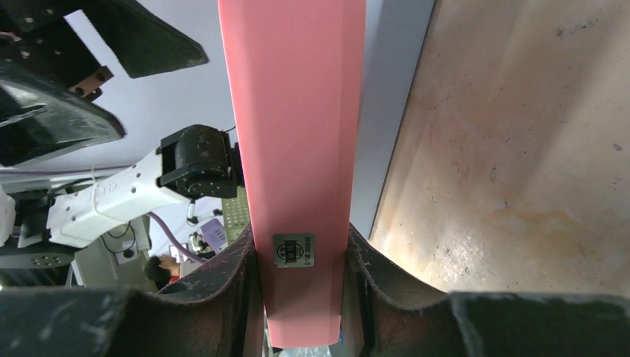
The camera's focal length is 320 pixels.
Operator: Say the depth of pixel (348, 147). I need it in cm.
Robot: 8.1
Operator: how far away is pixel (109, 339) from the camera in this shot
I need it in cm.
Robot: 3.3
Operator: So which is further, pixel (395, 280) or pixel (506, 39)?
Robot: pixel (506, 39)
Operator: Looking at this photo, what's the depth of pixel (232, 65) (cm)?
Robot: 6.8
